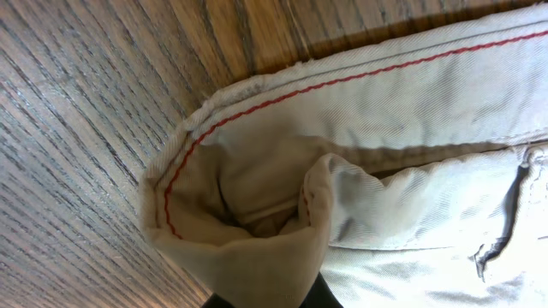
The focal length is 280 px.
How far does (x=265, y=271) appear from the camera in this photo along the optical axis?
0.072 meters

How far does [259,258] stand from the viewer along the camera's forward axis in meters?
0.073

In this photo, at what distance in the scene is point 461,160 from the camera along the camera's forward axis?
0.356 feet
